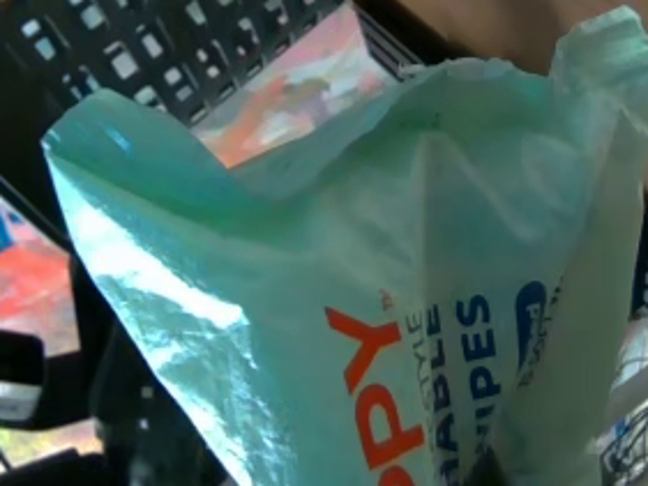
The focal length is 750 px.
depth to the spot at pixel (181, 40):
40.9 cm
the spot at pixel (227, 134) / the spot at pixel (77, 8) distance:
74.0 cm
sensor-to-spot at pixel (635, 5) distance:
29.8 cm
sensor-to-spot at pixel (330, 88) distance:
114.4 cm
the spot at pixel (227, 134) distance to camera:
110.2 cm
